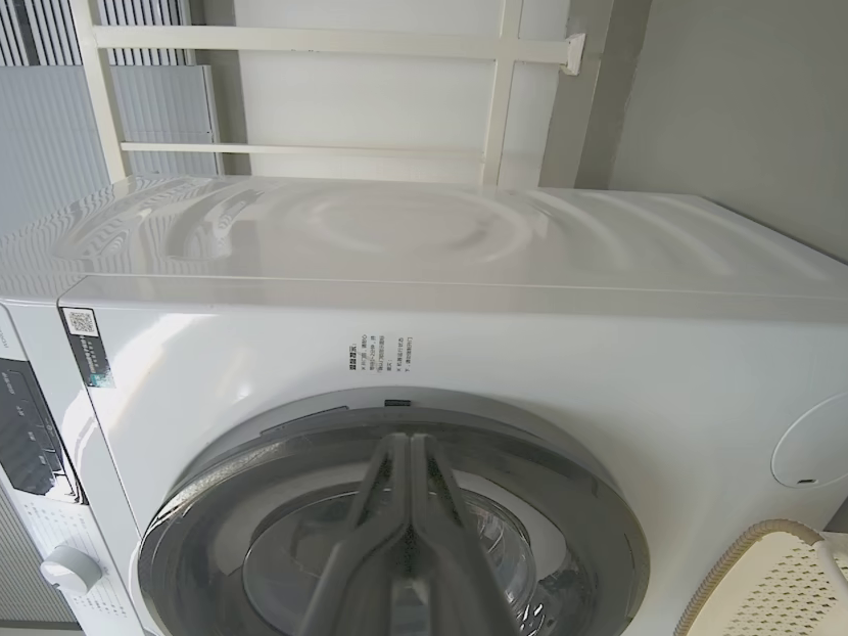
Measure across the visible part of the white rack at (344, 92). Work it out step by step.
True size ≈ 76.8 cm
Edges: (89, 92), (510, 92)
Size in the image = 510 - 89 = 421 px
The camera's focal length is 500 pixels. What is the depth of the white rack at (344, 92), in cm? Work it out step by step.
Distance = focal length × true size / size in the image = 500 × 76.8 / 421 = 91.2 cm
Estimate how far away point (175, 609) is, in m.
0.431
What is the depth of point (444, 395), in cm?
35.8
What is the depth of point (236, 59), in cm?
93.2
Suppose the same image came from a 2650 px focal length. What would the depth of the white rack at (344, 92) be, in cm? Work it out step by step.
Distance = focal length × true size / size in the image = 2650 × 76.8 / 421 = 483.4 cm
